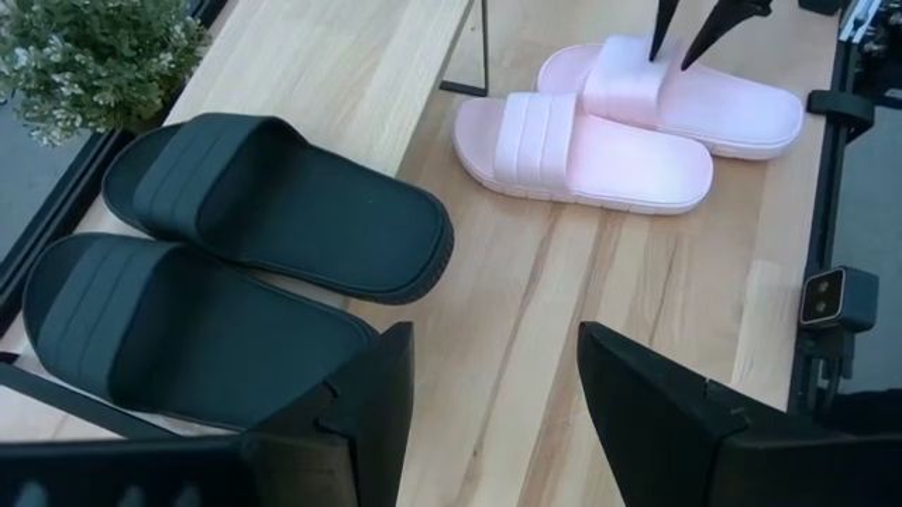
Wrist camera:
Q1. Along the gripper's pointing direction, how far is the fingertip plane from the pink strap at (627,78)? Reply in plain English.
A1. Looks like 14.4 inches.

Q2. Up or down relative to the camera picture to get the arm pointing at the plant? Reply in plain English.
A2. Up, in its own frame.

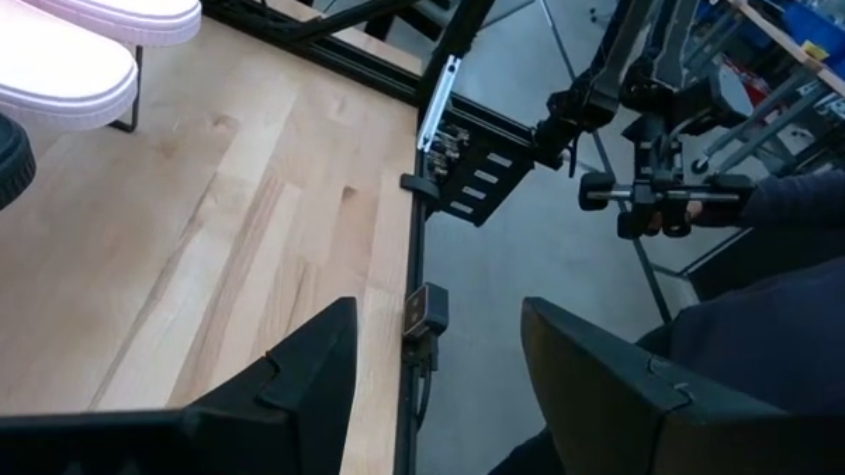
Q3. Along the gripper's pointing direction, how far is the fingertip plane from the resting pink slide at (40,69)? Reply in plain English.
A3. Looks like 7.7 inches.

Q4. Up or down relative to the camera picture to get the arm pointing at the resting pink slide at (40,69)? Reply in plain English.
A4. Up, in its own frame.

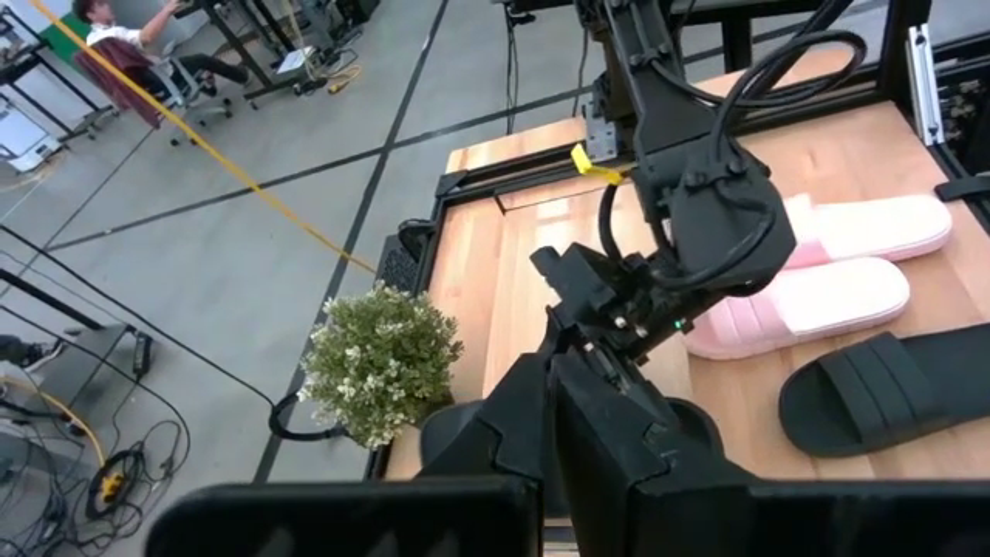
Q5. Along the gripper's pointing direction, how far is the fingertip plane from the plant? Reply in plain English.
A5. Looks like 14.8 inches.

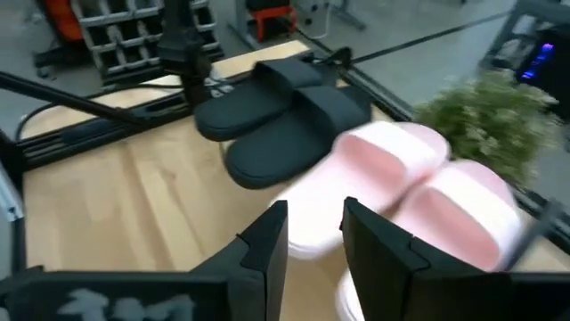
Q6. Along the gripper's pointing direction, how far is the fingertip plane from the plant? Reply in plain English.
A6. Looks like 11.3 inches.

